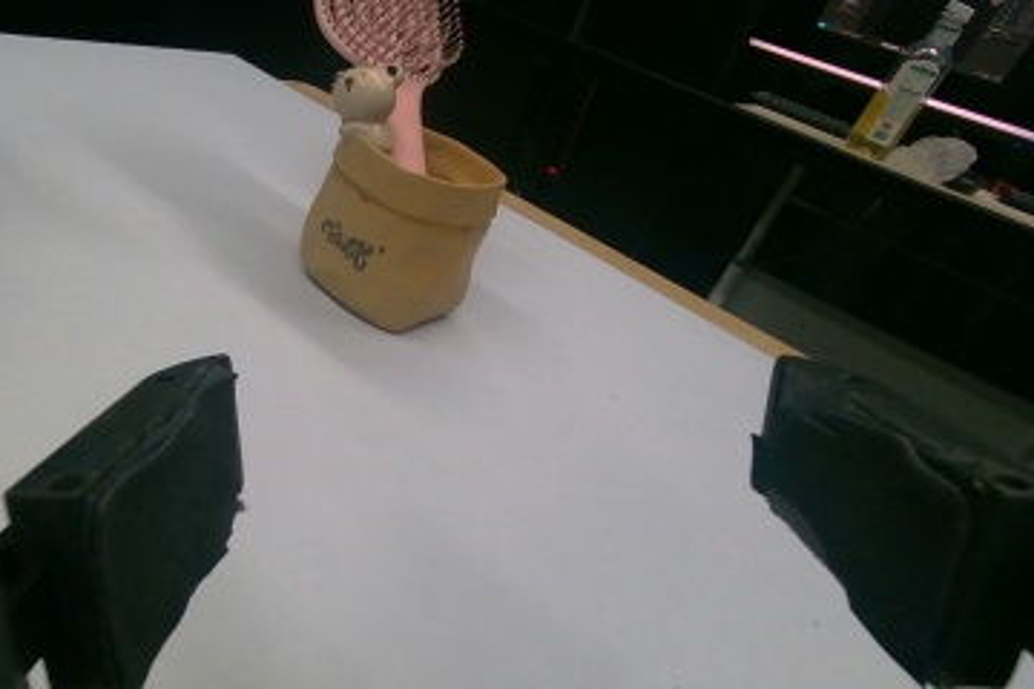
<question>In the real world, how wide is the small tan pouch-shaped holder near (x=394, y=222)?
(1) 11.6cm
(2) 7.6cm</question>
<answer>(2)</answer>
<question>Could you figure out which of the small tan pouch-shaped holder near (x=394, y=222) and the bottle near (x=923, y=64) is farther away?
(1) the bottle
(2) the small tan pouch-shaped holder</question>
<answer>(1)</answer>
